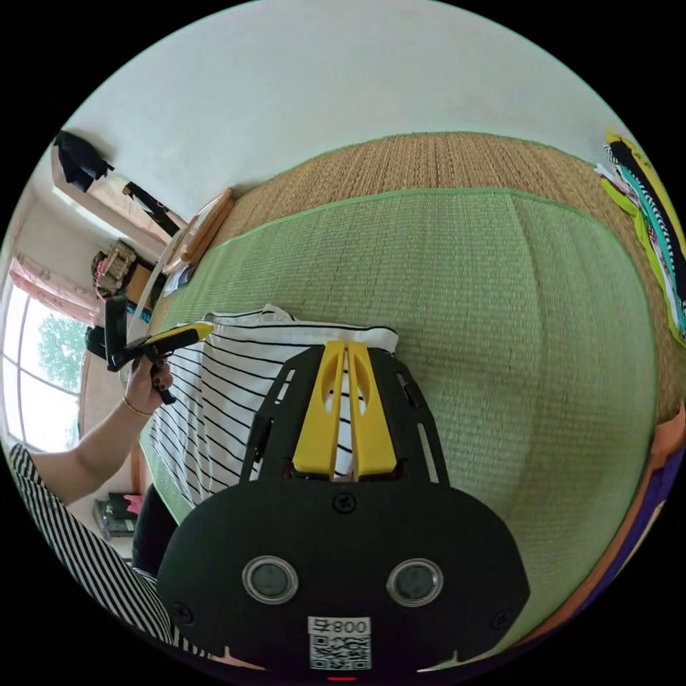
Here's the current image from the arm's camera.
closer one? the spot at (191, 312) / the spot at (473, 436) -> The spot at (473, 436).
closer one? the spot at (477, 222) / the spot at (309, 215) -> The spot at (477, 222).
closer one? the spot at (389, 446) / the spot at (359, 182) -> The spot at (389, 446).
